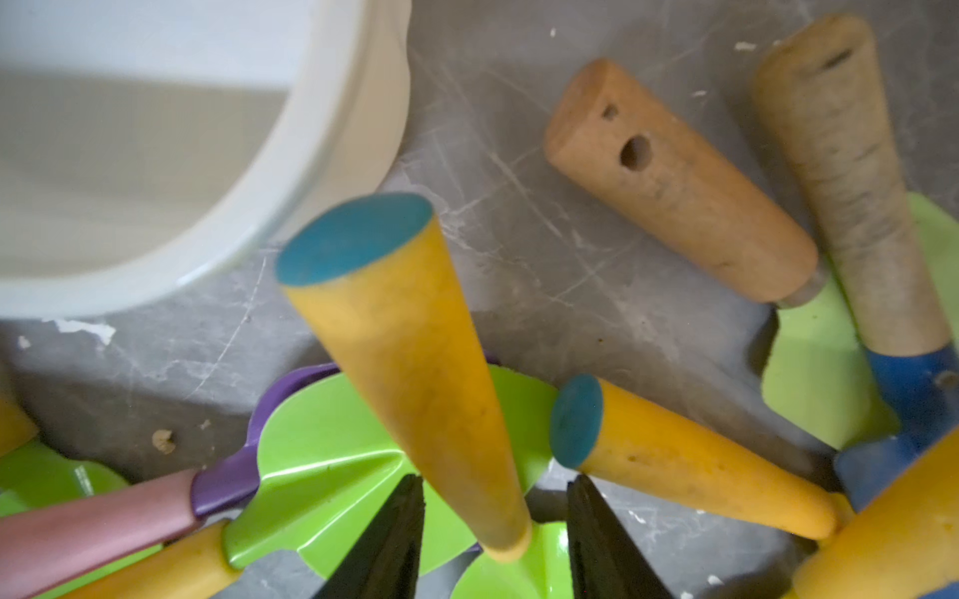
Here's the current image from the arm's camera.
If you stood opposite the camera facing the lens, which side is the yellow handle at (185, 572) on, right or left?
Right.

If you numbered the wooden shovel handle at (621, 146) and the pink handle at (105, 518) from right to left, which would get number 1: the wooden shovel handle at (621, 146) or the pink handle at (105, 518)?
The wooden shovel handle.

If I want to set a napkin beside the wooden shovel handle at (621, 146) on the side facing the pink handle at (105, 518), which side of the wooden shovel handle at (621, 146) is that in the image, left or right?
Left.

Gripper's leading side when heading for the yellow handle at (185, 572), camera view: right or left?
Left.

